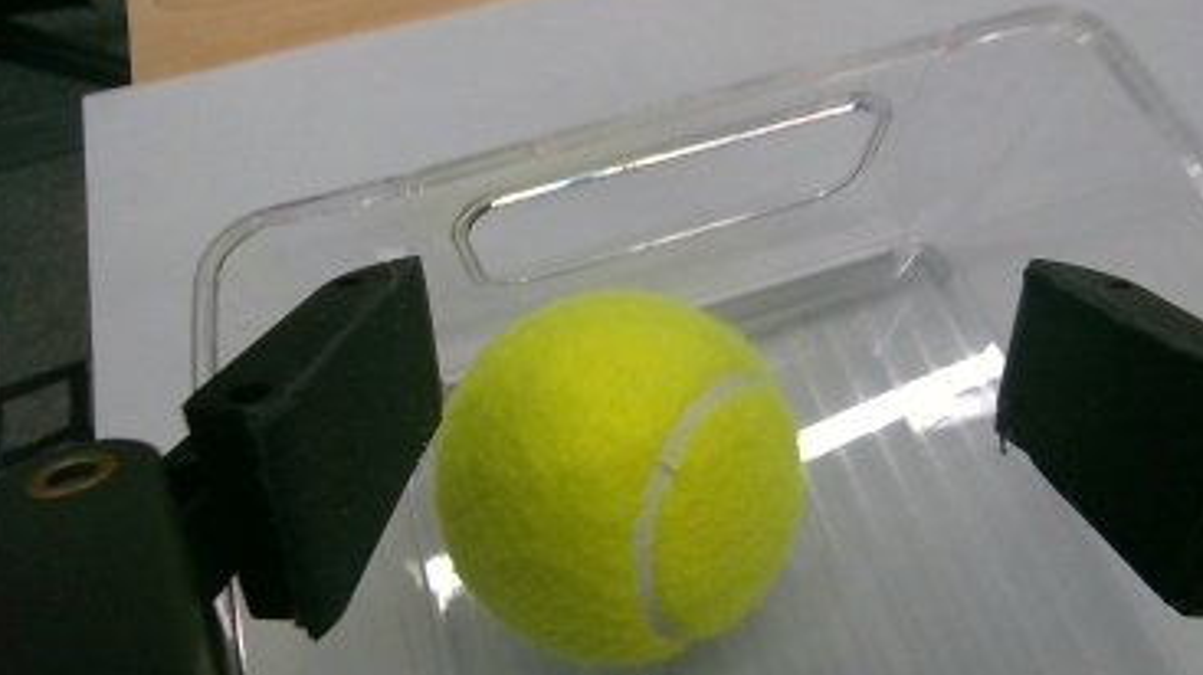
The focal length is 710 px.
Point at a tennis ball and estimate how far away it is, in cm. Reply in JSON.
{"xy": [621, 466], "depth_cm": 9.9}
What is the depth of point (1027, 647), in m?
0.148
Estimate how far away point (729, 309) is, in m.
0.179
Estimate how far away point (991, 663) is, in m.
0.146
